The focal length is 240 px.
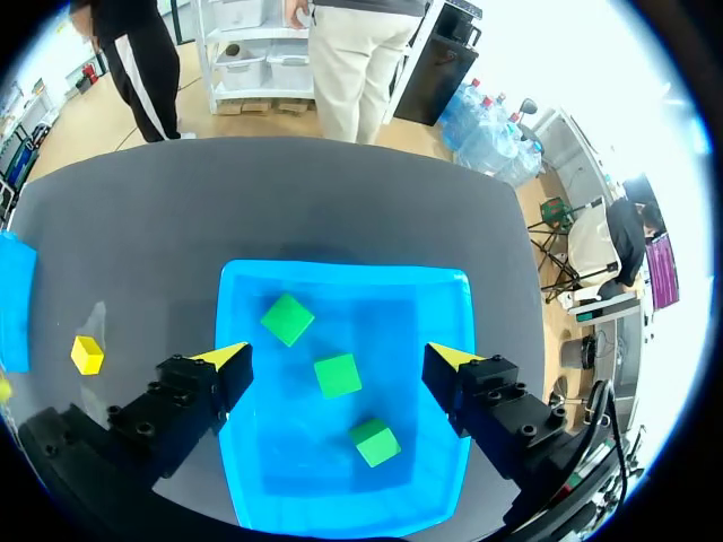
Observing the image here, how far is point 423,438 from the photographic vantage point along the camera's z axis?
17.0 centimetres

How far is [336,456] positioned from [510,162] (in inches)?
57.38

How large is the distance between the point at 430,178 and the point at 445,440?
0.921 ft

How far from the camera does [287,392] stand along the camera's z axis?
17.5cm

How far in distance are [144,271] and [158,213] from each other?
6.6 centimetres

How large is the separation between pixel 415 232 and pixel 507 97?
5.578 ft

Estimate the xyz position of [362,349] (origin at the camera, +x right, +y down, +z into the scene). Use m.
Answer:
(0.013, 0.074, 0.197)

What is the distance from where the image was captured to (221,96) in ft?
3.236

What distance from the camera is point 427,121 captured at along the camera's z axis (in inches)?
51.38

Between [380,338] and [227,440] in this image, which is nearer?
[227,440]

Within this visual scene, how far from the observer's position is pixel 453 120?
117.9 cm

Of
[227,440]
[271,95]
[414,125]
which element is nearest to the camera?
[227,440]

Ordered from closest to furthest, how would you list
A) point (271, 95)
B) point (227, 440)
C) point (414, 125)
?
point (227, 440)
point (271, 95)
point (414, 125)

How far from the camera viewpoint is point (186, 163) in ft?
0.728

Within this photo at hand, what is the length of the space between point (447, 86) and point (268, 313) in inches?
59.63

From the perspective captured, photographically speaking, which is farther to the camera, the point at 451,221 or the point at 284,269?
the point at 451,221

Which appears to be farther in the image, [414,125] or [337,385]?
[414,125]

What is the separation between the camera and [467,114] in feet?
3.447

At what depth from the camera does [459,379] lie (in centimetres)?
7.4

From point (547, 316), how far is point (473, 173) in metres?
1.337

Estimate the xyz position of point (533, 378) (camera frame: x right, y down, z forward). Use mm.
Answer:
(258, 159, 226)

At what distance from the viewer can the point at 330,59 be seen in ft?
1.663

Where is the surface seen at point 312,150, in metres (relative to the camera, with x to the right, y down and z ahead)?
(-0.040, -0.131, 0.253)
